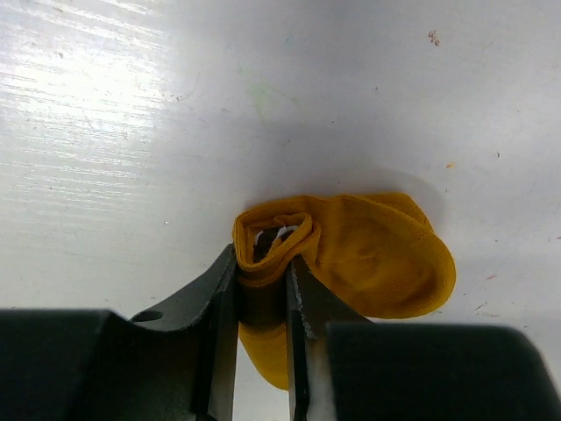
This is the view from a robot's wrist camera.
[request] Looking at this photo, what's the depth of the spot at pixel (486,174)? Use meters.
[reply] approximately 0.156 meters
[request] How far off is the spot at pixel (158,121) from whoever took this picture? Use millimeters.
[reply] approximately 122 millimeters
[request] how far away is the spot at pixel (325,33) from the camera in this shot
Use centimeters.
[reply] approximately 11.2 centimeters
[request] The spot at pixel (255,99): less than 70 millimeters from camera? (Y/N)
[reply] N
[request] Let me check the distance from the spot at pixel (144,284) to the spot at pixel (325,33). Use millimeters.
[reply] approximately 136 millimeters
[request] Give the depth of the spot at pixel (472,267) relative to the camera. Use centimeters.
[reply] approximately 19.4 centimeters
